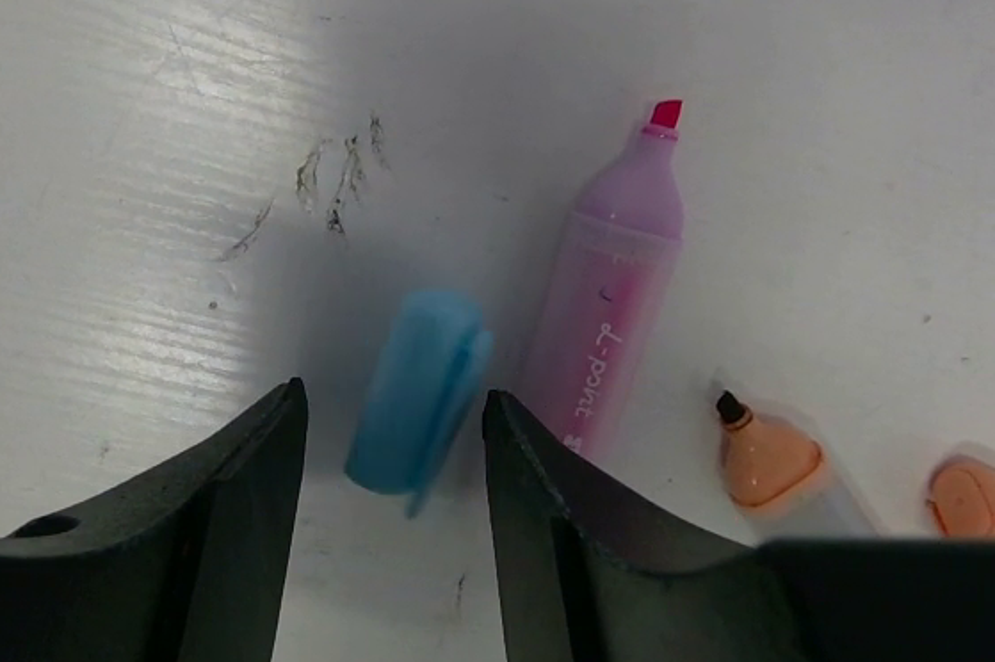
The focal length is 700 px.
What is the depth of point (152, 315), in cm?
14.8
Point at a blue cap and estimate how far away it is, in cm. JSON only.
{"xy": [438, 344], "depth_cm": 15.0}
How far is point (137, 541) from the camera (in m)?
0.067
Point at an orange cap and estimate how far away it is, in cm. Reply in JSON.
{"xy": [962, 490], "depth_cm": 16.6}
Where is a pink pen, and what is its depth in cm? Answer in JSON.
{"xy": [622, 244], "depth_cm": 13.8}
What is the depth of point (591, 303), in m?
0.141
